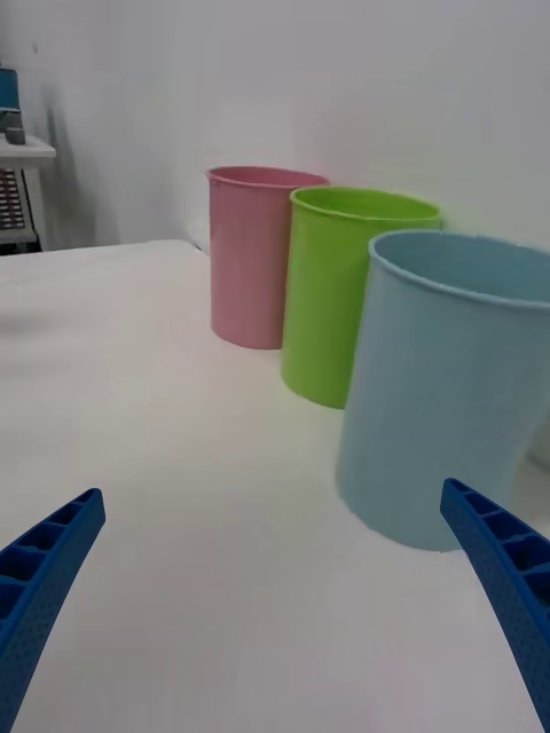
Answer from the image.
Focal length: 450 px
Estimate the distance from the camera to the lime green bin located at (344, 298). roughly 46.1 centimetres
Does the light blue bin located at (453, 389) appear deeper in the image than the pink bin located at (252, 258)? no
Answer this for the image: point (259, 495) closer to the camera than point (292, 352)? yes
